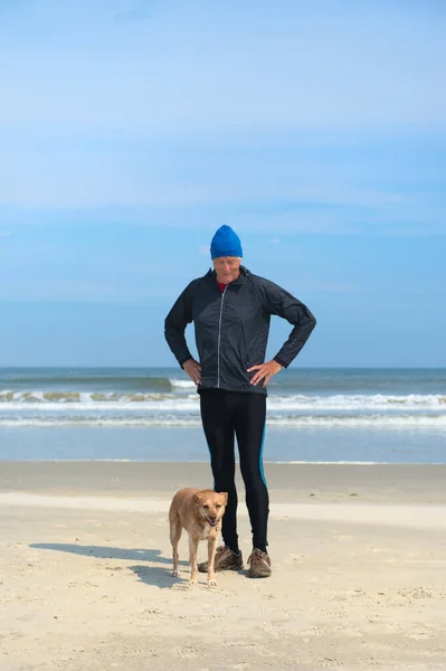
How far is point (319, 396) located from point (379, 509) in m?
28.9

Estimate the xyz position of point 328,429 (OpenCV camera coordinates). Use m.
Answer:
(2.16, 1.95, 19.08)

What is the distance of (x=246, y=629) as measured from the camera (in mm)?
4172

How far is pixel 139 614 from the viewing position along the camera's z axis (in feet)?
14.4

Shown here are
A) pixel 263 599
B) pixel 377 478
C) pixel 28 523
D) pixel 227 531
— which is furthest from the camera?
pixel 377 478

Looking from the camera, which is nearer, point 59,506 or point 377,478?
point 59,506

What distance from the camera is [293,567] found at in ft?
18.5

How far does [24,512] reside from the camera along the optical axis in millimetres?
7906

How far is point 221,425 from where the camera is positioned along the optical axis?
17.9 ft

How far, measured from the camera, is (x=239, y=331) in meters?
5.34

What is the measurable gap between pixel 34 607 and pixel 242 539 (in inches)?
97.3

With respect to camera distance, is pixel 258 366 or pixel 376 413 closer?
pixel 258 366

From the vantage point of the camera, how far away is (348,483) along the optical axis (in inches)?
422

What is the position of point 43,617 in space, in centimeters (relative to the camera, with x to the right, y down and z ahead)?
(-84, 132, 432)

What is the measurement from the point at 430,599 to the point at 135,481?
641 centimetres

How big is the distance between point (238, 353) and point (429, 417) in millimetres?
18171

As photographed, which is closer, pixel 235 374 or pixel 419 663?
pixel 419 663

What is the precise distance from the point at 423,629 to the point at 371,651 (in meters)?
0.45

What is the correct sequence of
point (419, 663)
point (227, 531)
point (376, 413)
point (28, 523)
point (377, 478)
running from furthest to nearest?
point (376, 413) → point (377, 478) → point (28, 523) → point (227, 531) → point (419, 663)

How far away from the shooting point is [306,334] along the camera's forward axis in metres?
5.52

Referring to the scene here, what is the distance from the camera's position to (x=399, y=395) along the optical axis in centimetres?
3978

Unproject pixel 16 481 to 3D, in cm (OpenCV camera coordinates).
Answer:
(-241, 170, 1081)

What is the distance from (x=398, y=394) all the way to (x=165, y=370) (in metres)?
37.9
